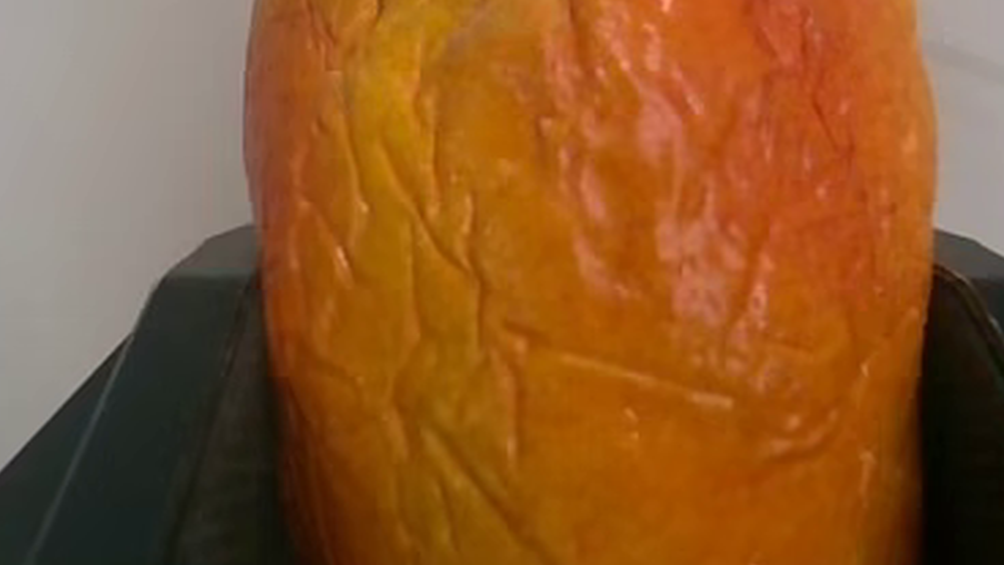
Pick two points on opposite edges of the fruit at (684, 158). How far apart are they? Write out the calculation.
Actual size ≈ 4.6 cm
Opposite edges: (246, 158), (934, 158)
Size in the image = 934 - 246 = 688 px
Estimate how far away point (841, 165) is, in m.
0.066
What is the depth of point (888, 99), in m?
0.069
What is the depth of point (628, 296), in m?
0.061
